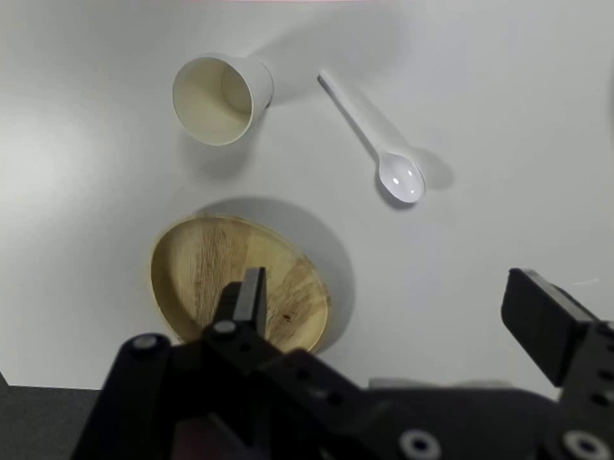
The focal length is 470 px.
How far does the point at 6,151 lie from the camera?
0.599 metres

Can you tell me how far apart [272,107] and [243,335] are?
0.409 metres

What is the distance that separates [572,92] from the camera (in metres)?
0.424

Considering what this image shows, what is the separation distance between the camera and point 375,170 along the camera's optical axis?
0.500 metres

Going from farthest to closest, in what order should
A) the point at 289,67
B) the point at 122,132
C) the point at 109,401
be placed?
1. the point at 122,132
2. the point at 289,67
3. the point at 109,401

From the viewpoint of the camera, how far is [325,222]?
542 mm

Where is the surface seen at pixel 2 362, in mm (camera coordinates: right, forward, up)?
(-526, 807, -229)

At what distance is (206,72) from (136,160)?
0.188m

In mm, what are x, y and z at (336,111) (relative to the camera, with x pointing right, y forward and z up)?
(30, 480, 121)

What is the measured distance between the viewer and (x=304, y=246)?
1.847 feet

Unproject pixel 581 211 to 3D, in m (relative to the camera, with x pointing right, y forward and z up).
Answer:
(0.274, 0.471, 0.019)

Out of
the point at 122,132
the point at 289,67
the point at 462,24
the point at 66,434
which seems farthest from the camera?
the point at 66,434

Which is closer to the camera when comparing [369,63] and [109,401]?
[109,401]

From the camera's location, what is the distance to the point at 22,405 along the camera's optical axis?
6.680 ft

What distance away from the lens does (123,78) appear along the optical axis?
0.517m

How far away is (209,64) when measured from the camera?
1.343 feet

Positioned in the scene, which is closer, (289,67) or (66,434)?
(289,67)

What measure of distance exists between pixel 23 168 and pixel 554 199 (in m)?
0.630

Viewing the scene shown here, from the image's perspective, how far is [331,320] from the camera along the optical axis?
60.4 centimetres

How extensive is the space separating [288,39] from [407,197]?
19.8 cm

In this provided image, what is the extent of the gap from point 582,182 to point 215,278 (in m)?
0.420

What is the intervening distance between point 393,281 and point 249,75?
0.288 meters

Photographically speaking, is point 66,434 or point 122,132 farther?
point 66,434
